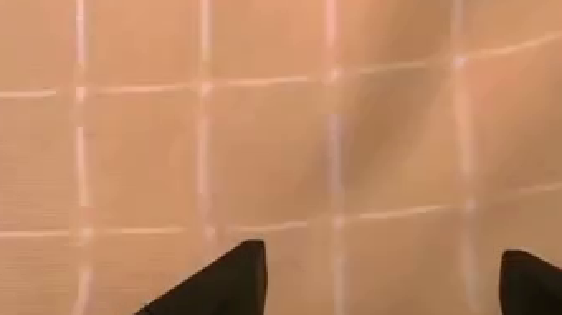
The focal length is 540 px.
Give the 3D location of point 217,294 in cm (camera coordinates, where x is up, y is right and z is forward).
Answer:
(-2.0, -0.9, 7.9)

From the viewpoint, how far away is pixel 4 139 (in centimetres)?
14.1

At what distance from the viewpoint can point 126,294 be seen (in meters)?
0.136

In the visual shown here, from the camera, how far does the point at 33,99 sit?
14.0 centimetres

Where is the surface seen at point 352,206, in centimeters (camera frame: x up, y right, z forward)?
(-1.2, 1.8, 12.7)

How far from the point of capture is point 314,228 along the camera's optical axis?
0.422ft

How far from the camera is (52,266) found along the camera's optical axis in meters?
0.140

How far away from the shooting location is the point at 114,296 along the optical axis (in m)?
0.137

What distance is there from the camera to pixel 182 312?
0.074m

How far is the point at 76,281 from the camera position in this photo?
139 mm

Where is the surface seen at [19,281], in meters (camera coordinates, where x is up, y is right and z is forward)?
(-0.031, -0.065, 0.140)

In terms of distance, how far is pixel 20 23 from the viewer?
0.456 ft
